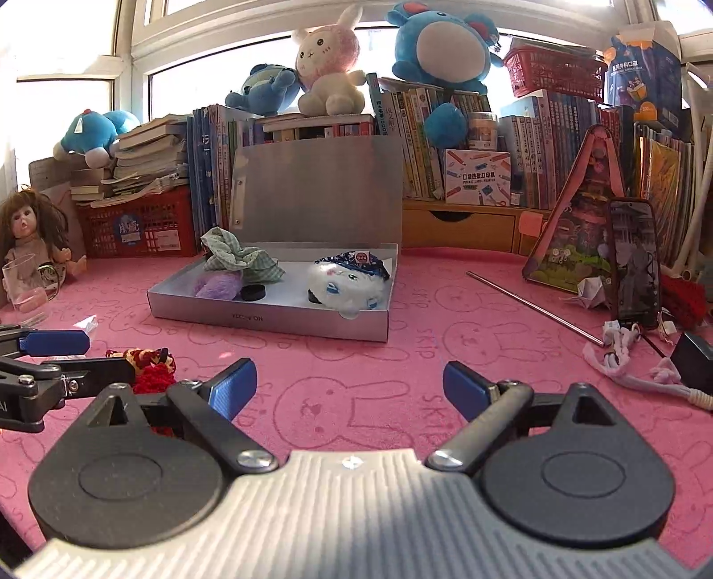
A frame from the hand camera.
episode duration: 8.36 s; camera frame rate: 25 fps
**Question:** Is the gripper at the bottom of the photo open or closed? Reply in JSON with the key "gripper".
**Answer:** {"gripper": "open"}

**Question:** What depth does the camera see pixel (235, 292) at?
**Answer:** 39.9 centimeters.

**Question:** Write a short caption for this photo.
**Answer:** A robot gripper faces an open box on a pink tablecloth, with books and plush toys lined up by the windows.

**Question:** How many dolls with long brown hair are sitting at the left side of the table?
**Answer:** There is one doll with long brown hair.

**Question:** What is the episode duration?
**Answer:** The episode duration is 8.36 s.

